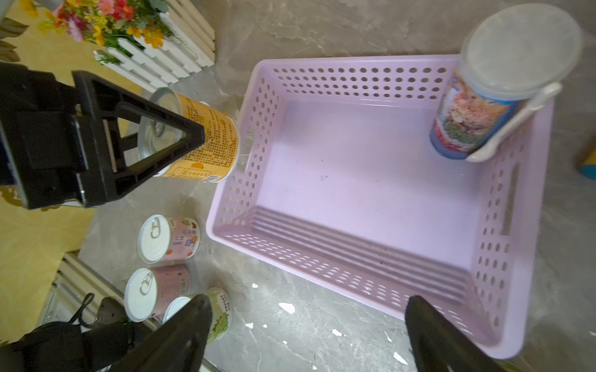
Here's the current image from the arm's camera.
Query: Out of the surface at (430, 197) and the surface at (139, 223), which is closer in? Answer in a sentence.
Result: The surface at (430, 197) is closest.
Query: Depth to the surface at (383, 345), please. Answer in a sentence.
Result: It's roughly 26.2 centimetres from the lens.
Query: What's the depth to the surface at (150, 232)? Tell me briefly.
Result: About 35.8 centimetres.
